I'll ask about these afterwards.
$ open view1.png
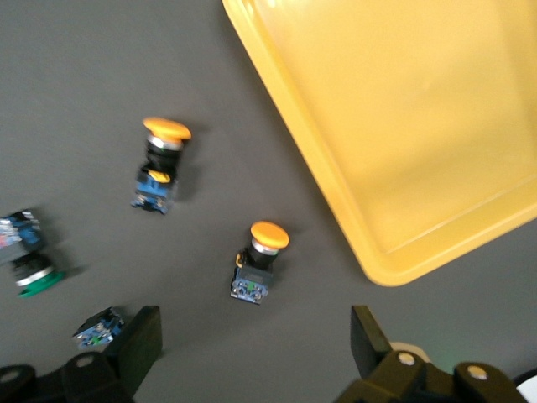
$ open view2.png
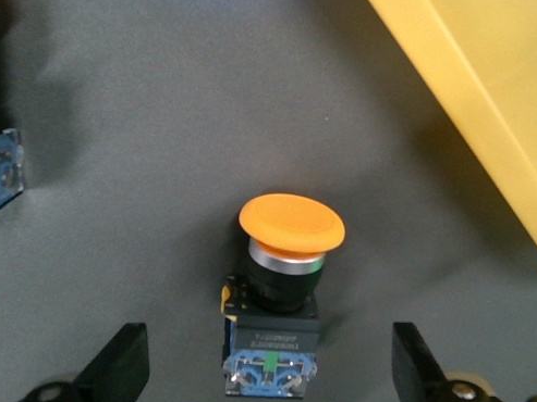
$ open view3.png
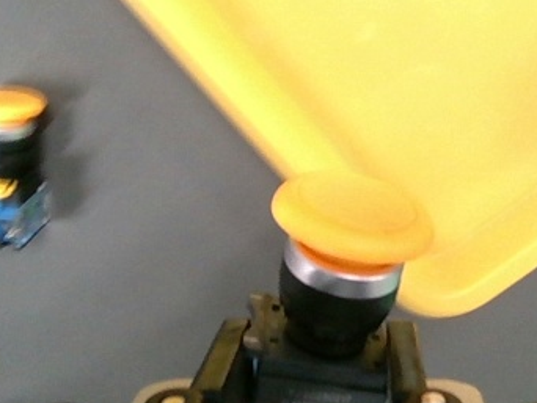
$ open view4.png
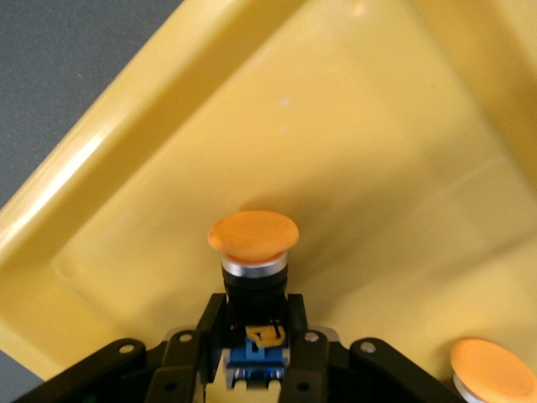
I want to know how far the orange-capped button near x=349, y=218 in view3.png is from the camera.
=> About 5.5 in.
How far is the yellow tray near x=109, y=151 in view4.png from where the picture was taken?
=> Close to 4.9 in.
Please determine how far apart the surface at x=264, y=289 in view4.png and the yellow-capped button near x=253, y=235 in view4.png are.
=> About 0.9 in apart.
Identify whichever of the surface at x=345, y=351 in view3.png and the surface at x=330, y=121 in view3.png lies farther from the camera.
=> That would be the surface at x=330, y=121 in view3.png.
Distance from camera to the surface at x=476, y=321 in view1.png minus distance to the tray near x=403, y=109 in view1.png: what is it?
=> The surface at x=476, y=321 in view1.png sits 3.6 in further back.
